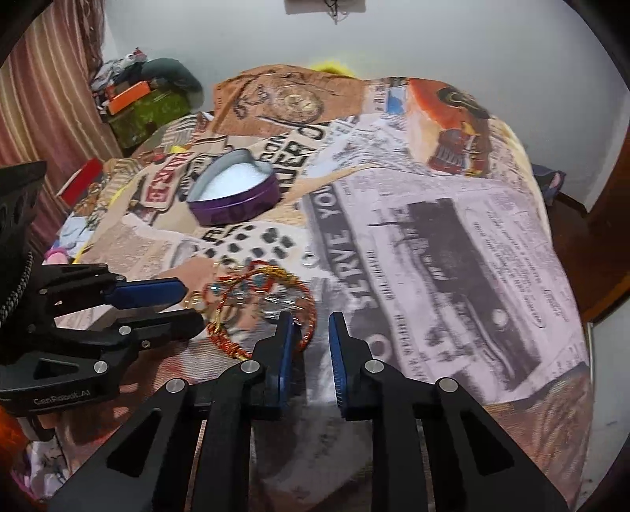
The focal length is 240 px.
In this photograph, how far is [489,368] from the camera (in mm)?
104

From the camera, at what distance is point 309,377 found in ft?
0.351

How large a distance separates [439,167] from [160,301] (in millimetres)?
359

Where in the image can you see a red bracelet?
[307,315]

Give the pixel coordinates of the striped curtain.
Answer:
[47, 79]

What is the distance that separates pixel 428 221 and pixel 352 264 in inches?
3.39

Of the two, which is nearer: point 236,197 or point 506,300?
point 506,300

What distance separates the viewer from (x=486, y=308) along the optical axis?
13.6cm

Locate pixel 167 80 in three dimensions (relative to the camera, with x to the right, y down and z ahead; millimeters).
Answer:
(-890, -1149, 1033)

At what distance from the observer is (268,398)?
0.214 feet

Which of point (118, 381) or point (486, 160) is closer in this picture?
point (118, 381)

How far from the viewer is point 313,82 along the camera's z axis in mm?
528

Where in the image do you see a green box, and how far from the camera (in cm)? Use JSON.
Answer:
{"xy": [145, 106], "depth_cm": 101.7}

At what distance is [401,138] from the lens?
1.073ft

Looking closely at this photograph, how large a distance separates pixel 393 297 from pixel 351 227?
6.1 centimetres

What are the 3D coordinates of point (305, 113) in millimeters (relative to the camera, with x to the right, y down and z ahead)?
(-4, -338, 487)

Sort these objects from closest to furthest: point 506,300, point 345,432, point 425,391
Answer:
point 425,391, point 345,432, point 506,300

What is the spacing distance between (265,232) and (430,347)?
5.31 inches

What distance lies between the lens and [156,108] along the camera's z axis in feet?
3.603

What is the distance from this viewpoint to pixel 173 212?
282 mm
